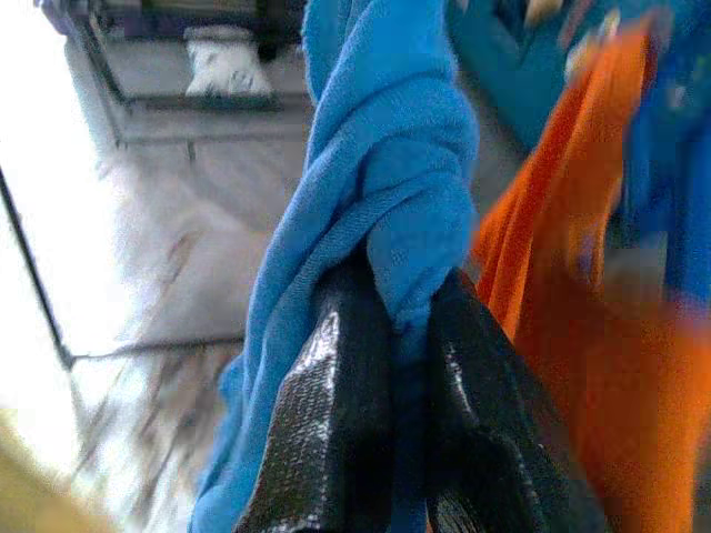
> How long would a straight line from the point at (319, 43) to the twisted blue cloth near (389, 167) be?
1.7 inches.
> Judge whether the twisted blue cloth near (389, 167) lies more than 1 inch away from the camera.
Yes.
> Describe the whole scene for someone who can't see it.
A black two-fingered gripper pinches a bunched, twisted blue cloth in the middle of the view. A blurry orange cloth is on the right, with more blue and teal material behind it. On the left are a pale, shiny floor, thin dark bars like a rack or frame, and a whitish patterned item near the top.
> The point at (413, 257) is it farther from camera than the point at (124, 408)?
No.
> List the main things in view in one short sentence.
There is a blue cloth, a black gripper, an orange cloth, thin dark bars, a whitish patterned item and a pale floor.
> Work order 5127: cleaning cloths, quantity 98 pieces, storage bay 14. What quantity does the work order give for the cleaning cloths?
98 pieces
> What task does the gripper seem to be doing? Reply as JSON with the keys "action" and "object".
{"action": "gripping and lifting", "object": "blue cloth"}
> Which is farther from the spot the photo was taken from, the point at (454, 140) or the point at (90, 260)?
The point at (90, 260).
